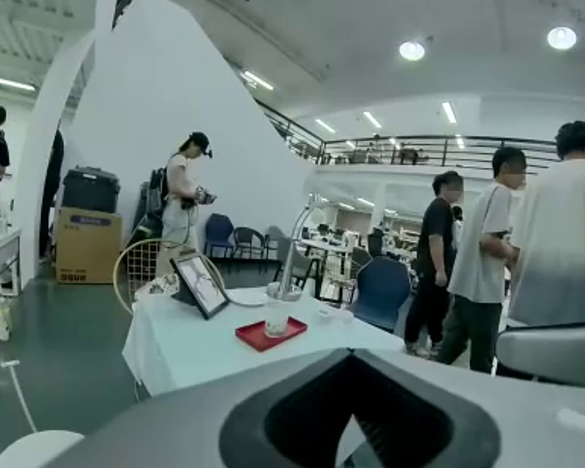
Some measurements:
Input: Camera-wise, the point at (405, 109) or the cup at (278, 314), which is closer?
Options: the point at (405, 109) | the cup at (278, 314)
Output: the cup at (278, 314)
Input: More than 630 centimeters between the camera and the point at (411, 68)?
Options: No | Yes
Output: No
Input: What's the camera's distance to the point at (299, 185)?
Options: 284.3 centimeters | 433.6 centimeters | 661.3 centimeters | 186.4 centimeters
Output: 433.6 centimeters
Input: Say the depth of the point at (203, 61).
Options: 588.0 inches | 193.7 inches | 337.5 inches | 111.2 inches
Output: 111.2 inches
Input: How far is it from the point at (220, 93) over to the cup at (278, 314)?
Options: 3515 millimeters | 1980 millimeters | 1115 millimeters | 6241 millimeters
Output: 3515 millimeters
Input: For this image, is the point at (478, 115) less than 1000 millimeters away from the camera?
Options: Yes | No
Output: No
